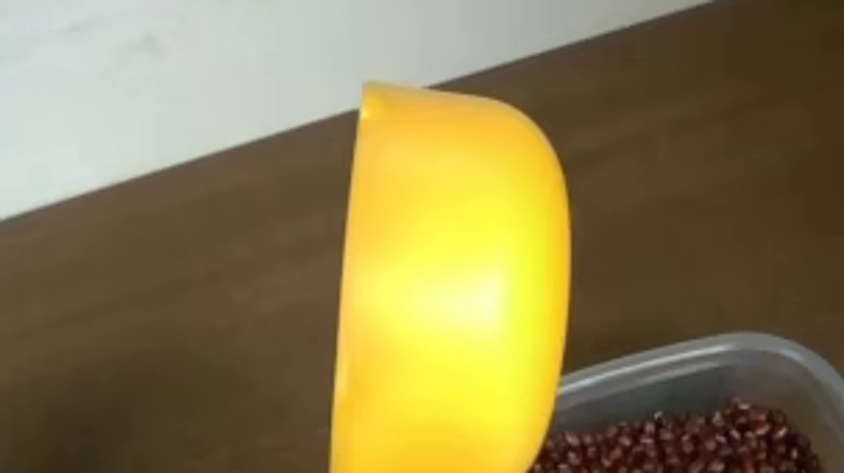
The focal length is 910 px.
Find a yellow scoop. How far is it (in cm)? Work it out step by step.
Location: (458, 243)
Opposite edges: (338, 361), (557, 381)
Size in pixels = √((557 - 338)² + (381 - 361)²) = 220 px
Actual size ≈ 2.5 cm
Distance = focal length · actual size / size in pixels = 910 · 2.5 / 220 = 10.3 cm
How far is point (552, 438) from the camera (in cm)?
40.3
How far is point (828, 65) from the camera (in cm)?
55.3
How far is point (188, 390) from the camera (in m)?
0.53
